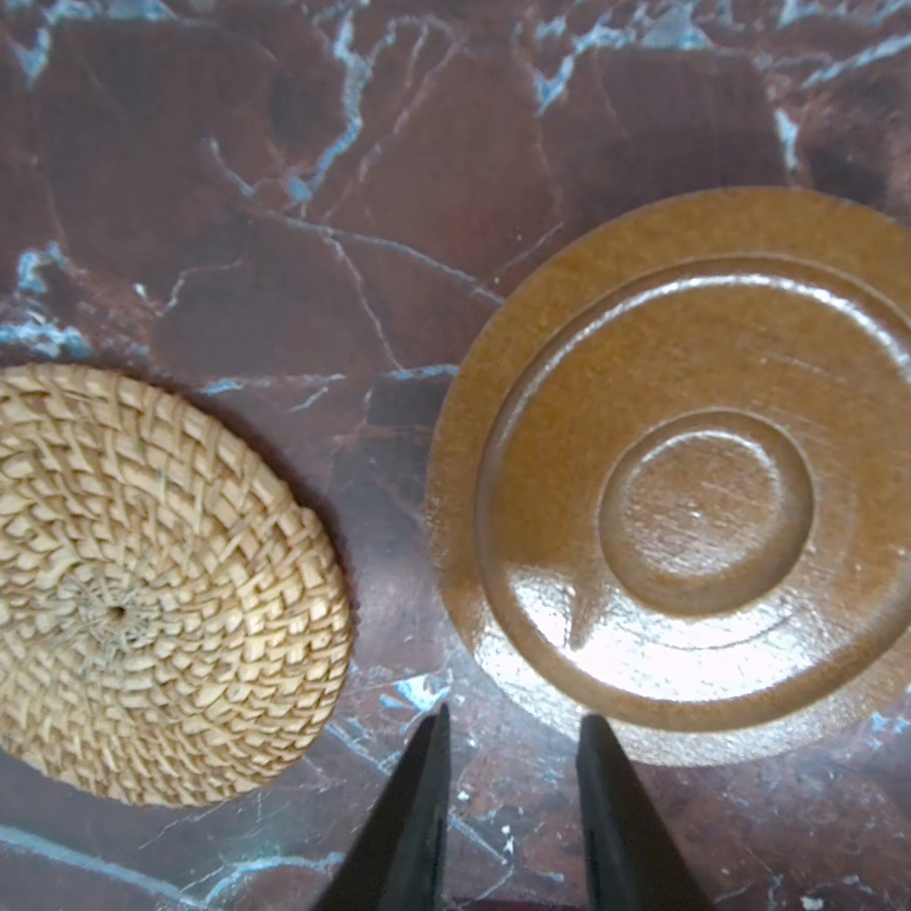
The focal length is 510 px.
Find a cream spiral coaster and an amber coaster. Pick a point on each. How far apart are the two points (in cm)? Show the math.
Cream spiral coaster: pixel (114, 583), depth: about 11.4 cm
Amber coaster: pixel (726, 460), depth: about 9.6 cm
Offset in the image plane: about 13.2 cm
Depth offset = 11.4 - 9.6 = 1.8 cm
Total distance = sqrt(offset in the image plane^2 + depth offset^2) = sqrt(13.2^2 + 1.8^2) = 13.3 cm
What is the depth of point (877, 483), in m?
0.095
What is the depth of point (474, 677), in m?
0.124
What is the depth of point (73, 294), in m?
0.100
